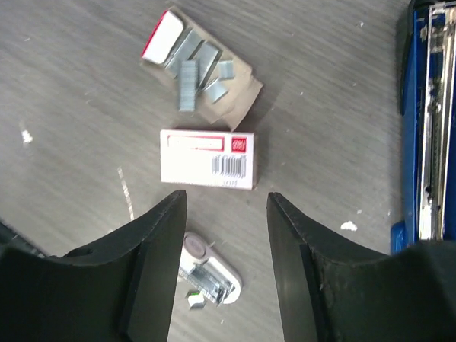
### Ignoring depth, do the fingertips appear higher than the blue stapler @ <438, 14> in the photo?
No.

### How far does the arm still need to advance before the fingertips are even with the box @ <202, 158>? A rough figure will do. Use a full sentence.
The along-axis distance from the fingertips to the box @ <202, 158> works out to 5 centimetres.

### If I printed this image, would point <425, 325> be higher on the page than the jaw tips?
No.

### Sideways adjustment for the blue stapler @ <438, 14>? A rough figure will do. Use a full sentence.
Taken left-right from the claw, the blue stapler @ <438, 14> is located 10 centimetres right.

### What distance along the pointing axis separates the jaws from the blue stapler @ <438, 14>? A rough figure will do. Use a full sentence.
Ignoring sideways offset, the blue stapler @ <438, 14> is ahead of the fingertips along the gripper's axis by 7 centimetres.

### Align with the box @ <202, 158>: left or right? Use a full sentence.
From the hand's current position, the box @ <202, 158> is to the left.

